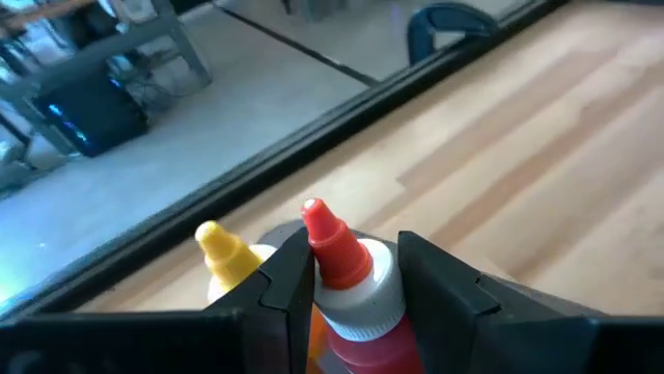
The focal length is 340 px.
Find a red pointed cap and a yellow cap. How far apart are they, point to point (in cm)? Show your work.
Red pointed cap: pixel (342, 255), depth ≈ 8.9 cm
Yellow cap: pixel (231, 261), depth ≈ 8.9 cm
Offset in the image plane ≈ 3.0 cm
Depth offset = 8.9 − 8.9 = 0.0 cm
Total distance = √(offset in the image plane² + depth offset²) = √(3.0² + 0.0²) = 3.0 cm
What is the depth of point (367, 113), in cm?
30.9
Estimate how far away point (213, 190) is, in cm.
27.8
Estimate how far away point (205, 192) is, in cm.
27.8
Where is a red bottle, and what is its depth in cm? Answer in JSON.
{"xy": [358, 291], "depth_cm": 8.9}
